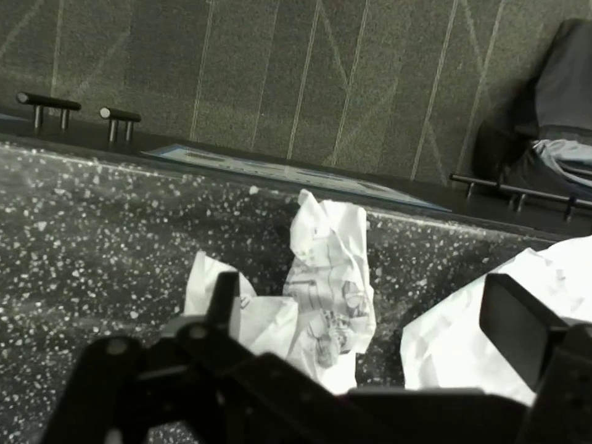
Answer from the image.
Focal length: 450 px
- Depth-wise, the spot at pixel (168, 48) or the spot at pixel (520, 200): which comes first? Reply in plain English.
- Depth-wise, of the spot at pixel (168, 48) and the spot at pixel (520, 200), the nearer is the spot at pixel (520, 200).
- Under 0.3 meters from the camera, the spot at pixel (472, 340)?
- yes
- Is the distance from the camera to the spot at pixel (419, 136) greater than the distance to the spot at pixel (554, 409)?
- yes
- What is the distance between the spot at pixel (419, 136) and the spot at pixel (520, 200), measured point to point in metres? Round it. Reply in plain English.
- Straight-line distance, the spot at pixel (419, 136) to the spot at pixel (520, 200): 0.47 meters.
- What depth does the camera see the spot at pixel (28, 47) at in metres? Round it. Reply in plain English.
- The spot at pixel (28, 47) is at a depth of 0.96 meters.
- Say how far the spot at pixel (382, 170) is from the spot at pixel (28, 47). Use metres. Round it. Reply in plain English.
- In the real scene, the spot at pixel (382, 170) and the spot at pixel (28, 47) are separated by 0.84 meters, point to point.
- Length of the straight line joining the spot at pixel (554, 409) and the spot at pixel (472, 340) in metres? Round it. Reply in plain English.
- Measured in 3D, the distance from the spot at pixel (554, 409) to the spot at pixel (472, 340) is 0.15 meters.
